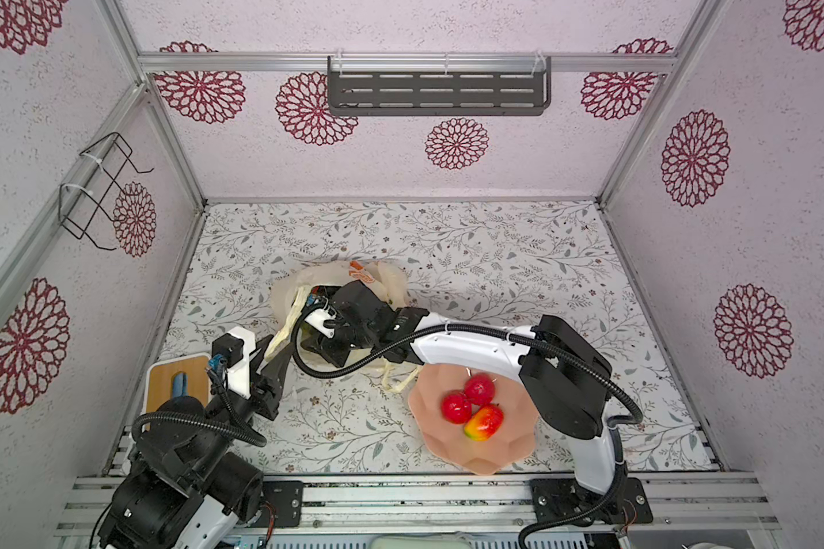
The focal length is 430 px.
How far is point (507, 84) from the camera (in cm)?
95.8
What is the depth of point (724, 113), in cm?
85.7
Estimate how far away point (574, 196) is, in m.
1.271
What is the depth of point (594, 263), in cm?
110.5
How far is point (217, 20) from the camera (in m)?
0.886
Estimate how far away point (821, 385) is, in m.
0.672
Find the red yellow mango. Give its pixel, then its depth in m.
(485, 422), 0.803 m
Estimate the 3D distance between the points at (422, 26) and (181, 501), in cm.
91.0
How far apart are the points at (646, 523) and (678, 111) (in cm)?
85.5
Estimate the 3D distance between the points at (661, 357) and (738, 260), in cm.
25.9
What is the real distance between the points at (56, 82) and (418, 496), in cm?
96.2
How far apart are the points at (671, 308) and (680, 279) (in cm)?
8.2
